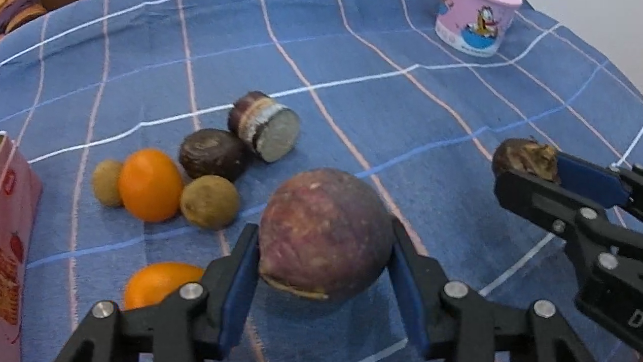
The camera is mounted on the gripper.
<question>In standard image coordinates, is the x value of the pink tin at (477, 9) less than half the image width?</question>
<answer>no</answer>
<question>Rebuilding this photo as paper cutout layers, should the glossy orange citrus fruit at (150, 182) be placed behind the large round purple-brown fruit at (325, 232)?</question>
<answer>yes</answer>
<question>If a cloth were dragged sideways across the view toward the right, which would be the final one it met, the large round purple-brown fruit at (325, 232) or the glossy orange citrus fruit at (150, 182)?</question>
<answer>the large round purple-brown fruit</answer>
